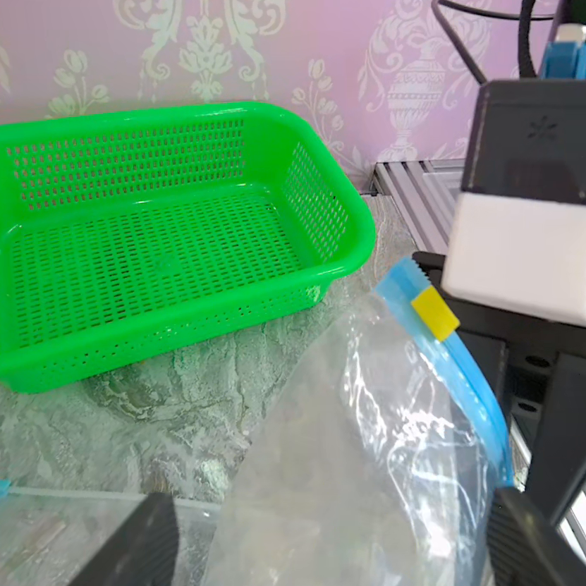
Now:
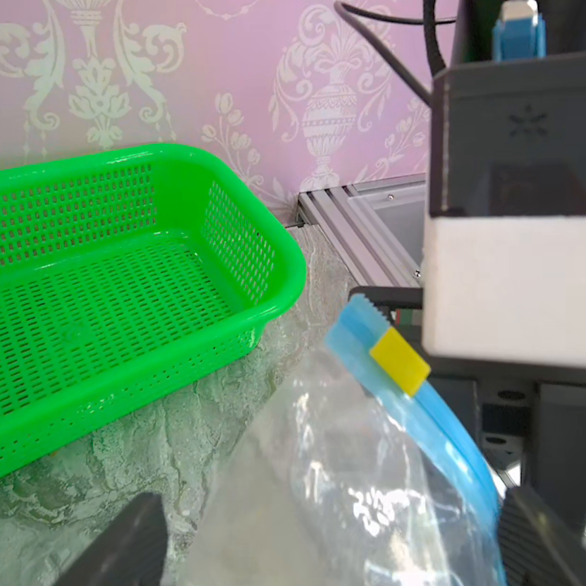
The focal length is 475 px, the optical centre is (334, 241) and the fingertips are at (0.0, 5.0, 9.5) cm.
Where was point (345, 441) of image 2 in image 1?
[383, 368]
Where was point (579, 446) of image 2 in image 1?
[583, 410]
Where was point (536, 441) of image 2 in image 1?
[547, 401]
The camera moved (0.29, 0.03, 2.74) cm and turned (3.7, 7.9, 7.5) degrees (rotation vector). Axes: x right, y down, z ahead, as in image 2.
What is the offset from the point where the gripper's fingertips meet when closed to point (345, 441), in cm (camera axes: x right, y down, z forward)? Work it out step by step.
Match in image 1: (383, 368)
Lens distortion: small
Corrected for the turn = (383, 368) rotated by (-3.7, -7.9, -7.5) degrees = (336, 397)
Shift in y = 397 - 441 = -44 px
Pixels from centre = 397 - 241 = 156 px
Depth = (focal length * move down - pixels from centre * move ahead) / shift = (475 * 0.03 - 156 * 2.74) / (-44) = (14.25 - 427.44) / (-44) = -413.19 / (-44) = 9.4 cm
Right of the camera: about 0.2 cm
Down from the camera: about 3.7 cm
From the fingertips = (right, down, depth) - fingertips = (0.2, 3.7, 9.4) - (0.0, 5.0, 9.5) = (0.2, -1.3, -0.1) cm
Would the fingertips close on that exact spot? maybe
